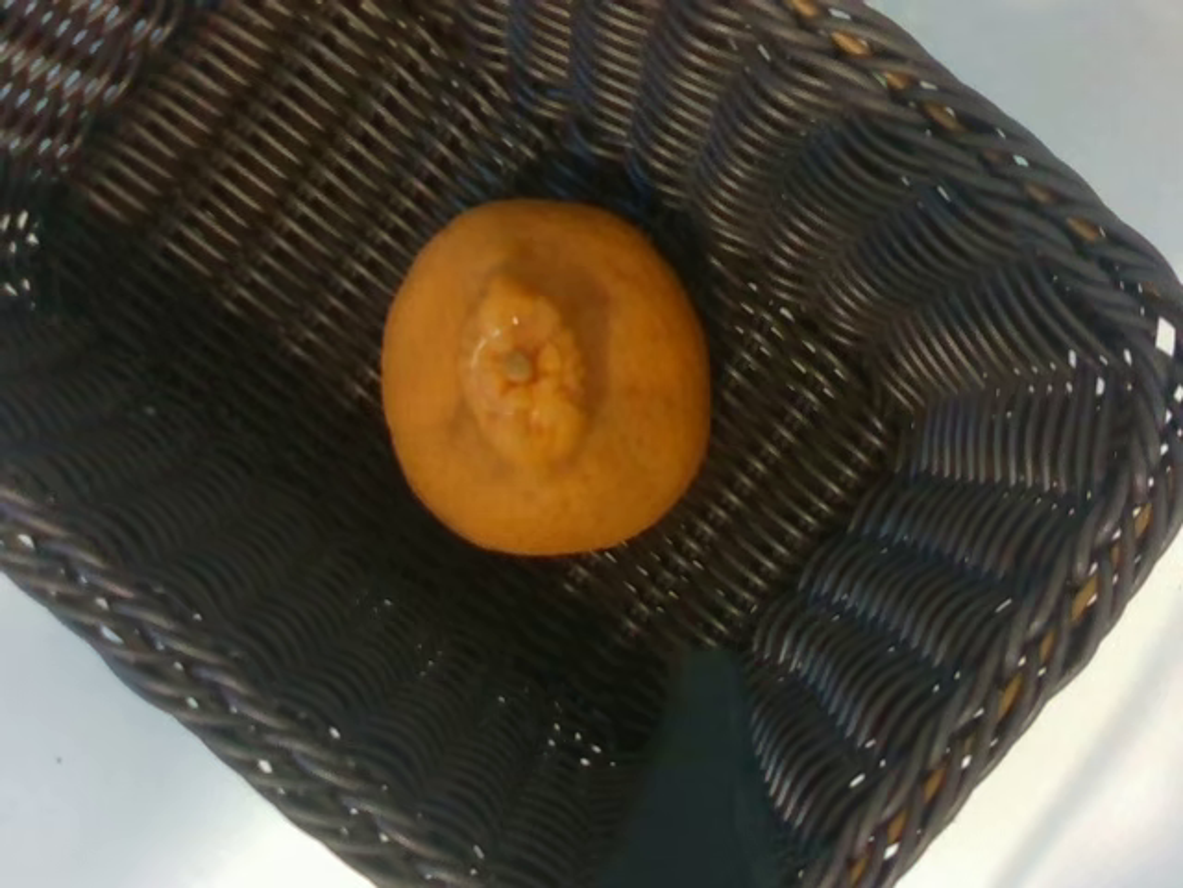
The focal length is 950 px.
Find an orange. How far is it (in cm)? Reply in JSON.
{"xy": [548, 380], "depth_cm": 24.0}
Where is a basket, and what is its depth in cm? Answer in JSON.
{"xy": [930, 507], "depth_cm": 27.8}
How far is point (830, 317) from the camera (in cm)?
30.2
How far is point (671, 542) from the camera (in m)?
0.317
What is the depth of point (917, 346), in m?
0.283
